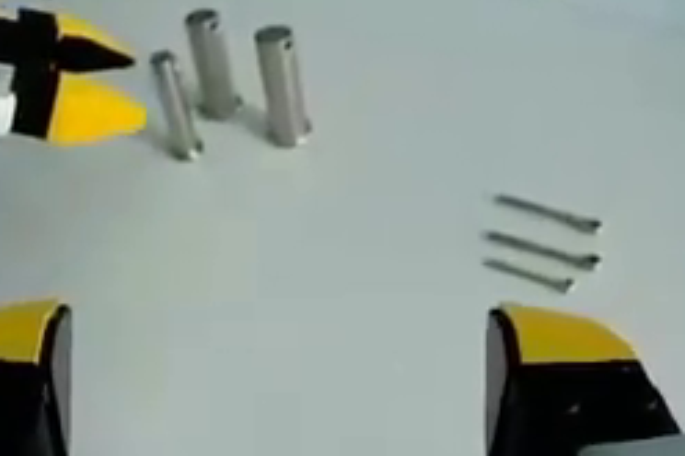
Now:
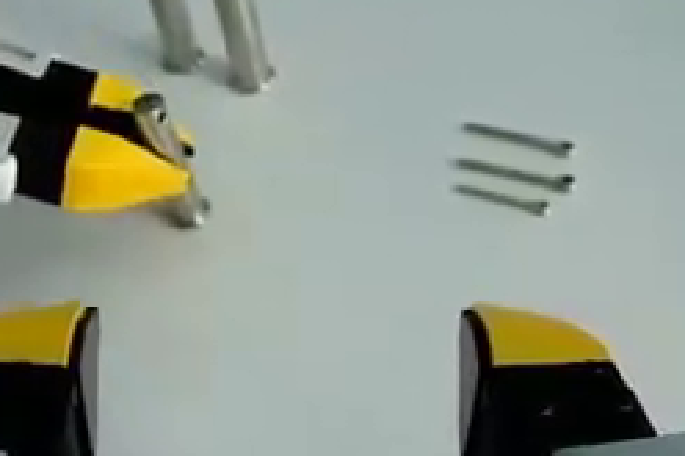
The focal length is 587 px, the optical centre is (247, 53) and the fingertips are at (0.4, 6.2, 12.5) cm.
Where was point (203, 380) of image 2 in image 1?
[222, 424]
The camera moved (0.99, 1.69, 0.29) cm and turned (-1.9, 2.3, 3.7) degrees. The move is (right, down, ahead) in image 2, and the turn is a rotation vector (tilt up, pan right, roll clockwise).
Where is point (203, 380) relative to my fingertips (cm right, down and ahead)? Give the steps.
Match in image 1: (222, 424)
Lens distortion: too large to triangulate
Estimated depth ~ 18.1 cm
Right of the camera ~ -1.6 cm
Down from the camera ~ 11.3 cm
Offset = (right, down, depth) - fingertips = (-1.6, 11.3, 18.1) - (0.4, 6.2, 12.5) = (-2.0, 5.1, 5.6) cm
Between the fingers? no
